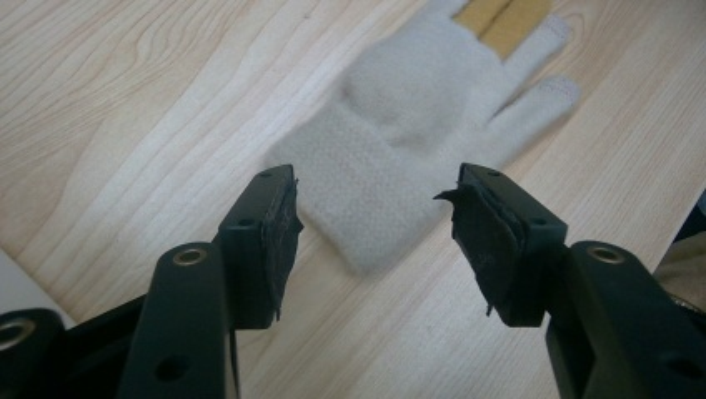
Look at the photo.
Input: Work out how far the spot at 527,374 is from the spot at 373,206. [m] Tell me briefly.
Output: The Euclidean distance from the spot at 527,374 to the spot at 373,206 measures 0.106 m.
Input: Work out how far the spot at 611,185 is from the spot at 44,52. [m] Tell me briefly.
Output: The Euclidean distance from the spot at 611,185 to the spot at 44,52 measures 0.311 m.
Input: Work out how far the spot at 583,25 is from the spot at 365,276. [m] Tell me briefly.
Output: The Euclidean distance from the spot at 583,25 to the spot at 365,276 measures 0.212 m.
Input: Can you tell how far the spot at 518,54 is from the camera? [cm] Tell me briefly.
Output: The depth of the spot at 518,54 is 20.3 cm.
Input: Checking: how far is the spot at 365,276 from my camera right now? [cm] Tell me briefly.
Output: In camera coordinates, the spot at 365,276 has a depth of 17.0 cm.
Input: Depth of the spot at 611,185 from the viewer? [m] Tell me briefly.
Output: The spot at 611,185 lies at roughly 0.198 m from the camera.
